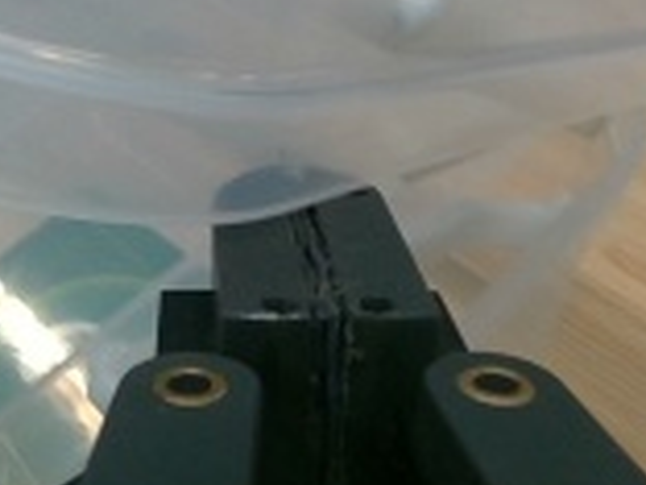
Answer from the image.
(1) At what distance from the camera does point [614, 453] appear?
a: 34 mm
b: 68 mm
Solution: b
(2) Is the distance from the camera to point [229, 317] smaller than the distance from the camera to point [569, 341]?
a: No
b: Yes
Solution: b
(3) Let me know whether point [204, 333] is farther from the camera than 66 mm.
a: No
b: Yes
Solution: b
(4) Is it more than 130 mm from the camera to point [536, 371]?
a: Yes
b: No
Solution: b
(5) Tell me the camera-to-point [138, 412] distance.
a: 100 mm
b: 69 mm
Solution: b
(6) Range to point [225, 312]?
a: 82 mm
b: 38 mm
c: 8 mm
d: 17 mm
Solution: a
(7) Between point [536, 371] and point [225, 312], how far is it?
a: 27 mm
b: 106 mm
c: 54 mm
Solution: a
